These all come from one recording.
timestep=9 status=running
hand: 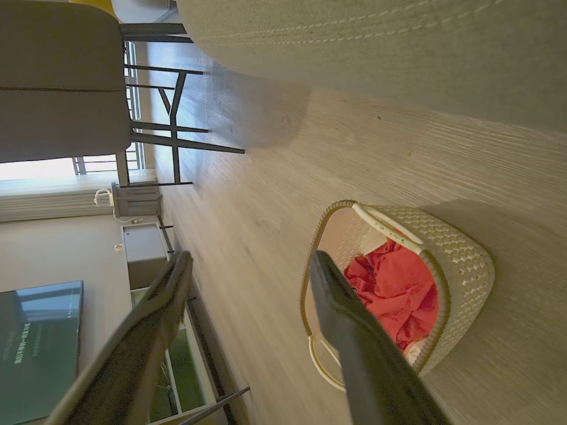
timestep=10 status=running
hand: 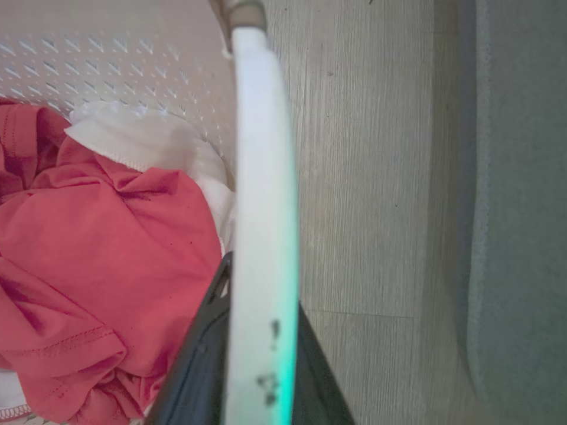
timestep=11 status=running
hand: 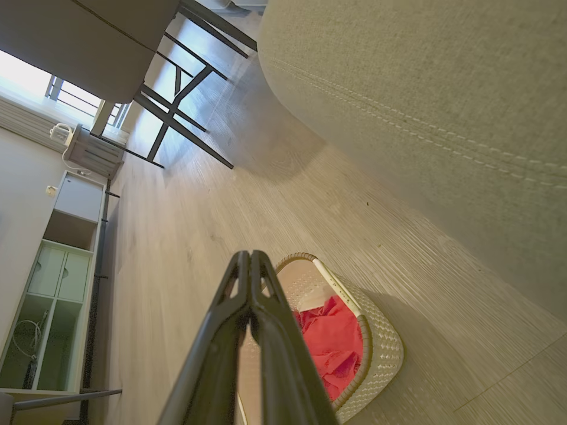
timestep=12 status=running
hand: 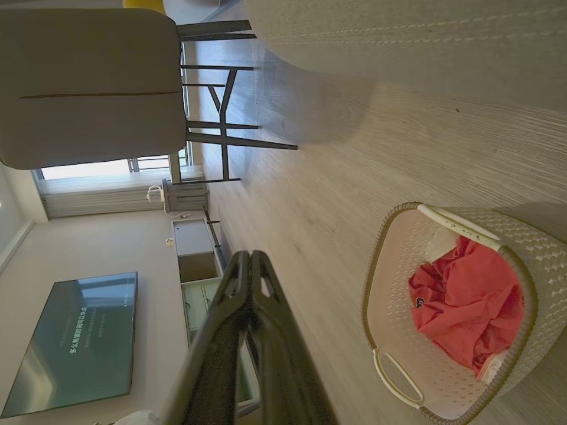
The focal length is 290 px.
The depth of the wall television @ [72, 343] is 189.8 cm.
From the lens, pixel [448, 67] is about 19.6 cm away.
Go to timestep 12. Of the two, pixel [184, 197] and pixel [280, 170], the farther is pixel [184, 197].
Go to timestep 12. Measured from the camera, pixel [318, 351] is 115.9 cm away.
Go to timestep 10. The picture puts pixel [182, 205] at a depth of 17.3 cm.
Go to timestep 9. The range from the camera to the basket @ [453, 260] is 36.0 cm.
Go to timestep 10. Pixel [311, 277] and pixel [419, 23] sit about 32.4 cm from each other.
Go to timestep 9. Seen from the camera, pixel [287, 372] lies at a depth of 102.2 cm.
